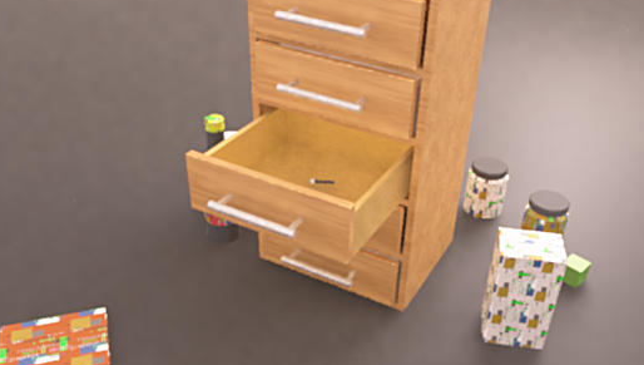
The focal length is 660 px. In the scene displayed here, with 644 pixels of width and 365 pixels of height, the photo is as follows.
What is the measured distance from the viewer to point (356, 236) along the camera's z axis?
0.82 metres

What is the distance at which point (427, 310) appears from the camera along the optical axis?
1.05m

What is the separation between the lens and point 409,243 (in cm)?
97.7

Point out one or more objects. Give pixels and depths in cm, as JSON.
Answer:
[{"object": "cube", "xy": [575, 271], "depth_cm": 108.9}, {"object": "box", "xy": [523, 287], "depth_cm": 92.4}, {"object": "jar", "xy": [486, 187], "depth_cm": 122.8}]

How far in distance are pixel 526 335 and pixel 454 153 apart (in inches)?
11.85

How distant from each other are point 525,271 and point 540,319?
3.64 inches

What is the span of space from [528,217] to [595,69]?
1.01 m

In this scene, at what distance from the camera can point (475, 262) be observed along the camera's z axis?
115.5 cm

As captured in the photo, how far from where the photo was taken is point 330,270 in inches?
42.17

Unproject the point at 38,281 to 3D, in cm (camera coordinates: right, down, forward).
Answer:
(-46.1, 16.2, 109.9)

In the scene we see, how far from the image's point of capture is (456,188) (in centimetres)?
112.7

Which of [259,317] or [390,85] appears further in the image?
[259,317]

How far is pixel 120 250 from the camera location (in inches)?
46.16

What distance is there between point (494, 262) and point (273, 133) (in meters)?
0.39

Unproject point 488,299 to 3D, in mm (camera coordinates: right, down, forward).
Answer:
(251, 176, 983)

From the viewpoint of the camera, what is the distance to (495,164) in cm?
124.4
